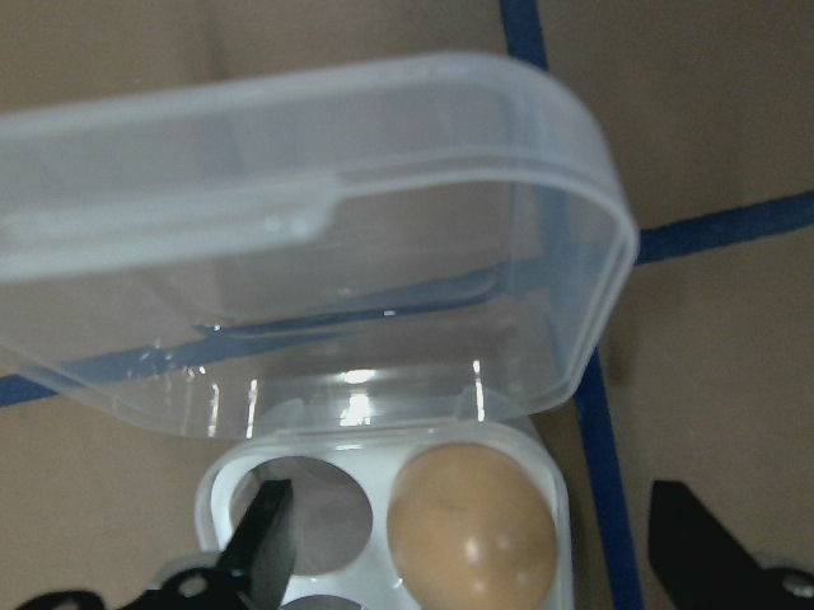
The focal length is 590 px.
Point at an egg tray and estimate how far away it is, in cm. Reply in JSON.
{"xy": [372, 456], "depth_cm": 16.5}
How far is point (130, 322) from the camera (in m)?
0.187
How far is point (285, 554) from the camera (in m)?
0.134
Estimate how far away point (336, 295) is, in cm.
18.0
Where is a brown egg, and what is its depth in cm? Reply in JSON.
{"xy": [471, 524], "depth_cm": 13.9}
